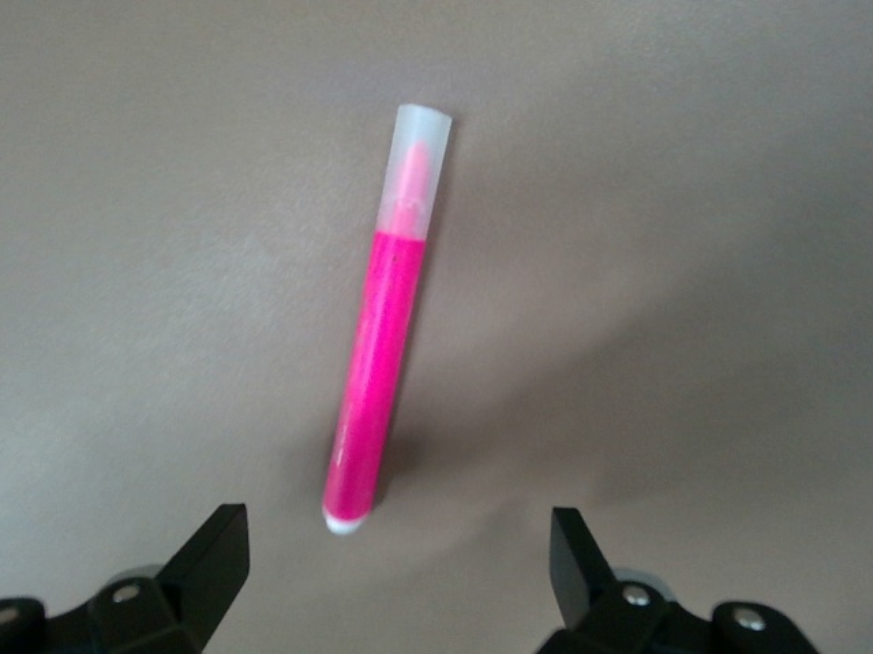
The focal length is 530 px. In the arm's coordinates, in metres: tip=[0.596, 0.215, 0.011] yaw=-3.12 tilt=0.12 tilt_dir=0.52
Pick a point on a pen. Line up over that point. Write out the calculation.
Pen: at (383, 342)
Going straight down, the gripper lands at: (412, 497)
Offset right in the image ≈ -0.005 m
Offset up in the image ≈ 0.056 m
Image right, in the arm's axes = (cos(yaw), sin(yaw)) = (cos(-3.12), sin(-3.12)) = (-1.000, -0.022)
Image up, in the arm's axes = (-sin(yaw), cos(yaw)) = (0.022, -1.000)
Move = offset right · image right + offset up · image up = -0.005 · (-1.000, -0.022) + 0.056 · (0.022, -1.000) = (0.006, -0.056) m
New position = tip + move = (0.596, 0.215) + (0.006, -0.056) = (0.602, 0.159) m
Distance to move = √(0.006² + (-0.056)²) = 0.056 m
Already lined up (within 0.02 m)? 0.056 ≥ 0.02, so no
